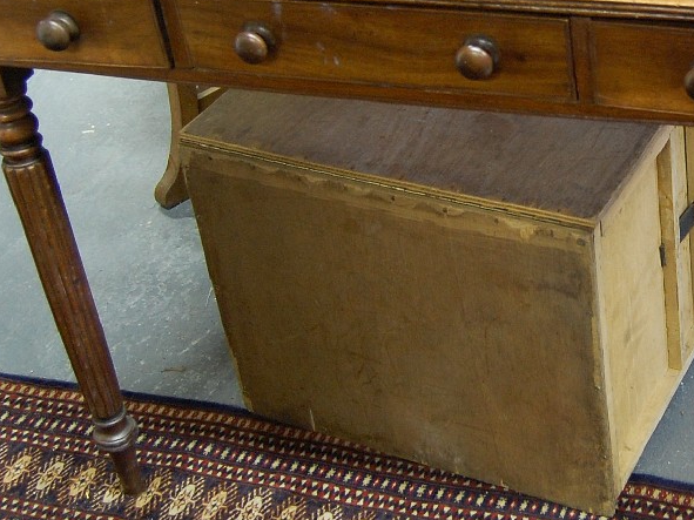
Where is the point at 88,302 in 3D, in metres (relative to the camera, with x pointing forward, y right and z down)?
(1.86, -0.35, 0.06)

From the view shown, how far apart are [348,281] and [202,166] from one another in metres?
0.26

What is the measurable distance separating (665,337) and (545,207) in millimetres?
446

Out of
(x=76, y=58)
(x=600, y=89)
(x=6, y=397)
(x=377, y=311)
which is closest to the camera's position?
(x=600, y=89)

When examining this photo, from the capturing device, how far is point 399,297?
1.80m

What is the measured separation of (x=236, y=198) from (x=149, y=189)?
830 mm

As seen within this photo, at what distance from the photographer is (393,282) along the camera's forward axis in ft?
5.89

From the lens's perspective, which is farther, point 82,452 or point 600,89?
point 82,452

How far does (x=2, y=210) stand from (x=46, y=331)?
0.42 meters

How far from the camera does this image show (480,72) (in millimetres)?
1332

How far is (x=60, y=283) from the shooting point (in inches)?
71.6

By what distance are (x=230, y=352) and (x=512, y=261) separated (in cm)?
61

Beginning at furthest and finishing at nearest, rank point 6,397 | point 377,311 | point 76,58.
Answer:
point 6,397 > point 377,311 > point 76,58

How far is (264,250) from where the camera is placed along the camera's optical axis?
6.23ft

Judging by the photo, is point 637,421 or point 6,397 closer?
point 637,421

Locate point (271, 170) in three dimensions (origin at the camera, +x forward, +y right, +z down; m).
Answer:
(1.81, -0.10, -0.12)

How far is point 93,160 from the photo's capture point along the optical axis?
9.12ft

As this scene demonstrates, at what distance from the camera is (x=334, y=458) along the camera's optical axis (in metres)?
2.00

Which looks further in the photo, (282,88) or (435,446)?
(435,446)

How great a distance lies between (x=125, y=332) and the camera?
2321mm

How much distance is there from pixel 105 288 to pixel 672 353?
103cm

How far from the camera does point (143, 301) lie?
2384 mm

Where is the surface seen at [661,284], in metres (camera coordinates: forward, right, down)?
(1.89, 0.45, 0.04)
